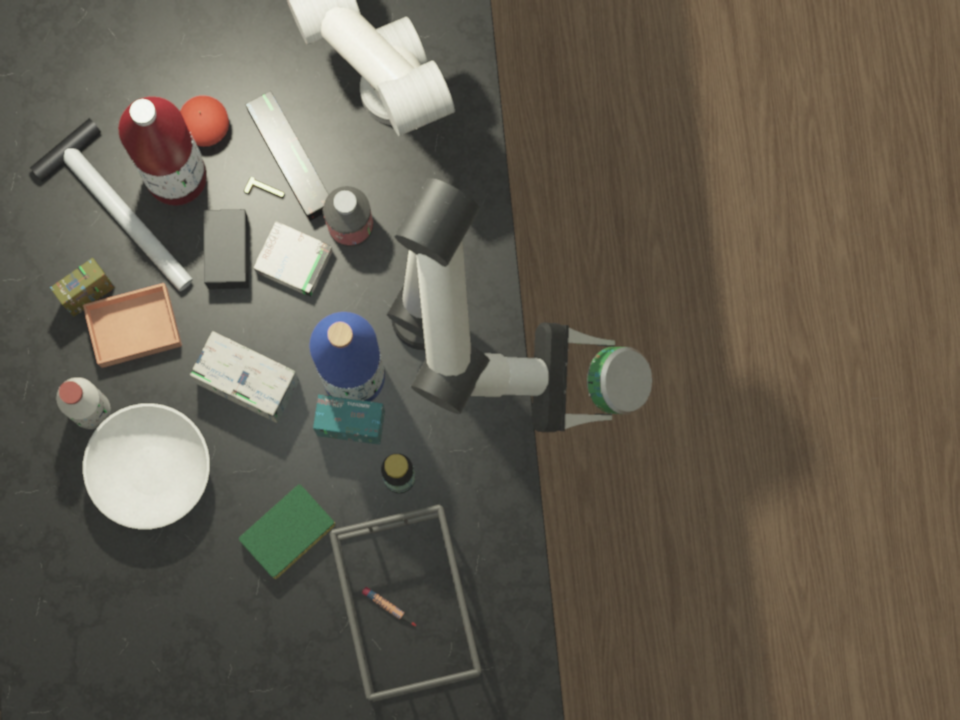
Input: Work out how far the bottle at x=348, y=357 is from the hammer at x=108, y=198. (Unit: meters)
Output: Approximately 0.51 m
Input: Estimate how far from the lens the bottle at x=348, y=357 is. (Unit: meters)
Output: Approximately 2.65 m
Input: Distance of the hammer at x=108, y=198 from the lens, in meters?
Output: Approximately 2.93 m
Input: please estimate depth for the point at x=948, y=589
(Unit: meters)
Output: Approximately 3.69 m
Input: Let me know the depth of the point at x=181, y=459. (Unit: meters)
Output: Approximately 2.89 m
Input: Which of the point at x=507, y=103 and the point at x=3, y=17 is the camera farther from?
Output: The point at x=507, y=103
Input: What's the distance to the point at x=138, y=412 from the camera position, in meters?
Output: Approximately 2.87 m
